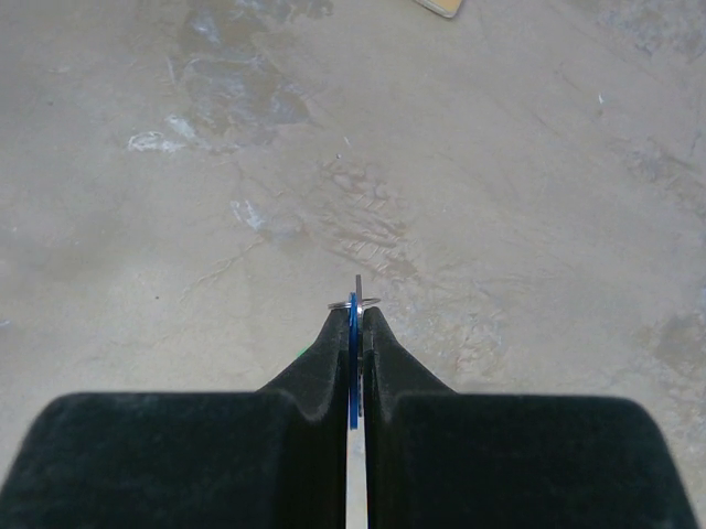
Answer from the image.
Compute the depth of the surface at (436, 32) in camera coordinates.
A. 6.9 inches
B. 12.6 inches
B.
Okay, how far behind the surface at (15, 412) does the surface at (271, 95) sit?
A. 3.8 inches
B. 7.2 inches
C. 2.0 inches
C.
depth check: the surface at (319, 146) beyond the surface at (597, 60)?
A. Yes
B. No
B.
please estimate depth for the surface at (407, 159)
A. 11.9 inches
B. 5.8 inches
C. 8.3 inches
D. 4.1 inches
A.
